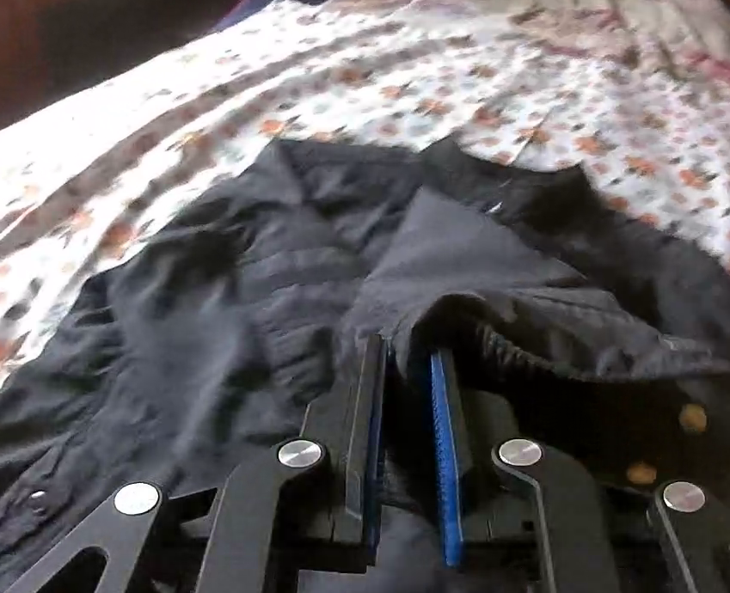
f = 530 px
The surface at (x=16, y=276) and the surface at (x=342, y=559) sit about 474 millimeters from each other.
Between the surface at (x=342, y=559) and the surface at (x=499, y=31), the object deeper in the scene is the surface at (x=499, y=31).
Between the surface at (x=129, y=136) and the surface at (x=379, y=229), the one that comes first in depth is the surface at (x=379, y=229).
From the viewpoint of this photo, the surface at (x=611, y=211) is 460 millimeters away.
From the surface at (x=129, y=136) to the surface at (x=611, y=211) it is 530 millimeters.
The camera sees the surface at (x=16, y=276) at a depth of 416 millimeters.
